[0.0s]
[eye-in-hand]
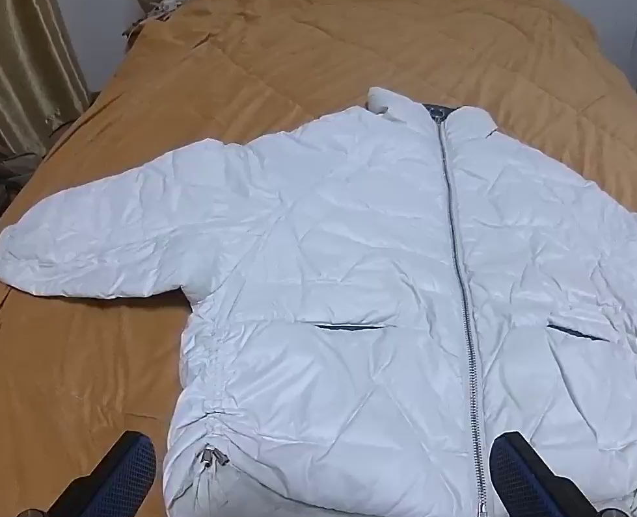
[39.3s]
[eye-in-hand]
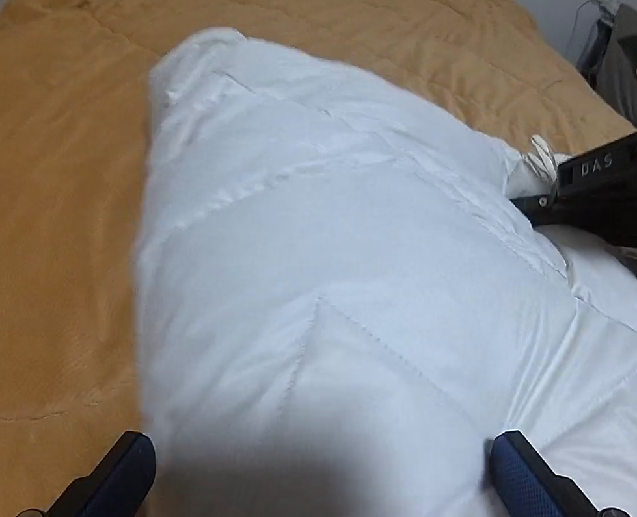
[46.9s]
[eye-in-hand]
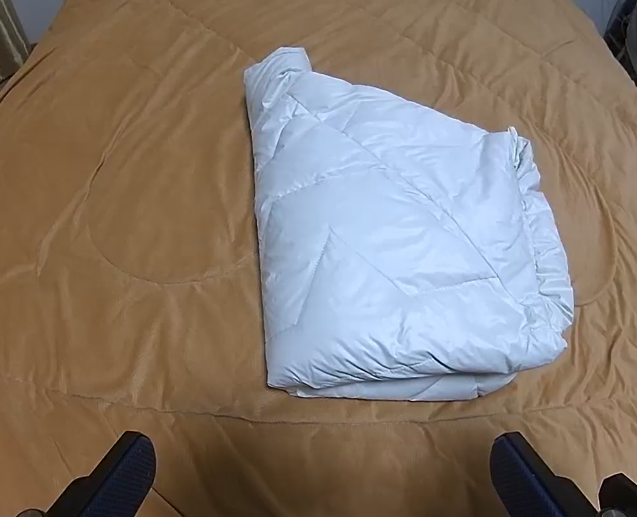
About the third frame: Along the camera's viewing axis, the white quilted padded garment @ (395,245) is 33.0 cm out.
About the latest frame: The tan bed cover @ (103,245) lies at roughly 42.3 cm from the camera.
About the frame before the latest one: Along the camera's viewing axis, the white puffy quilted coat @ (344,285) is 11.2 cm out.
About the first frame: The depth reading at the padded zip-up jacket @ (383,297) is 44.4 cm.
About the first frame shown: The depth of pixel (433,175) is 58.1 cm.
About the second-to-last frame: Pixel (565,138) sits 48.5 cm from the camera.
